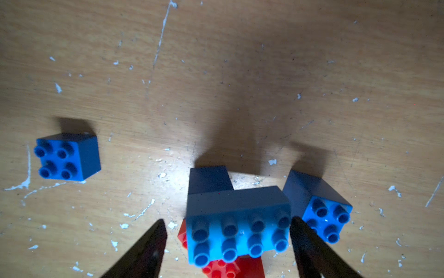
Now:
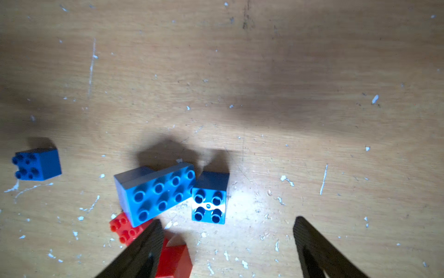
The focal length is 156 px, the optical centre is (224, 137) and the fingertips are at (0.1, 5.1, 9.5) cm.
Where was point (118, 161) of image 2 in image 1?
[188, 158]
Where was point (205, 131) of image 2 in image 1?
[314, 127]
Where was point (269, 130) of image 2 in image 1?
[392, 133]
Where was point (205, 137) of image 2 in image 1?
[312, 136]
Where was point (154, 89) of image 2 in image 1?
[256, 65]
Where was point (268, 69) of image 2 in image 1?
[414, 57]
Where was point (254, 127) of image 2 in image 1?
[376, 129]
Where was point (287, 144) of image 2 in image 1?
[407, 150]
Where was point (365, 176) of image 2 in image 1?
out of view
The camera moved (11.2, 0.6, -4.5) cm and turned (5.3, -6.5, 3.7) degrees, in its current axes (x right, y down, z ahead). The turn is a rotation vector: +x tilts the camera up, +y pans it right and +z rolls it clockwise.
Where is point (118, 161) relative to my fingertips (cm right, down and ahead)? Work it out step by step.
In image 1: (188, 158)
Lens distortion: small
Corrected for the turn = (188, 158) rotated by (-5.3, 6.5, -3.7) degrees = (208, 174)
Disparity in x = 208 - 118 = 90 px
Pixels from centre = 208 - 224 = -16 px
Depth = (focal length * move right - pixels from centre * move ahead) / disparity = (156 * 11.2 - (-16) * (-4.5)) / 90 = (1747.2 - 72) / 90 = 1675.2 / 90 = 18.6 cm
Right of the camera ≈ -12.6 cm
Down from the camera ≈ 2.7 cm
From the fingertips = (right, down, depth) - fingertips = (-12.6, 2.7, 18.6) - (0.1, 5.1, 9.5) = (-12.7, -2.4, 9.1) cm
Is that point where the fingertips would close? no
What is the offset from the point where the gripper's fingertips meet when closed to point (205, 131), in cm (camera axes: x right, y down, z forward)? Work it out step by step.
In image 1: (314, 127)
Lens distortion: small
Corrected for the turn = (314, 127) rotated by (-5.3, 6.5, -3.7) degrees = (339, 134)
Disparity in x = 339 - 205 = 134 px
Pixels from centre = 339 - 224 = 115 px
Depth = (focal length * move right - pixels from centre * move ahead) / disparity = (156 * 11.2 - 115 * (-4.5)) / 134 = (1747.2 - (-517.5)) / 134 = 2264.7 / 134 = 16.9 cm
Right of the camera = (x - centre x) * depth / focal length = (205 - 224) * 16.9 / 156 = -2.1 cm
Down from the camera = (y - centre y) * depth / focal length = (131 - 137) * 16.9 / 156 = -0.6 cm
From the fingertips = (right, down, depth) - fingertips = (-2.1, -0.6, 16.9) - (0.1, 5.1, 9.5) = (-2.2, -5.7, 7.4) cm
Is that point where the fingertips would close? no
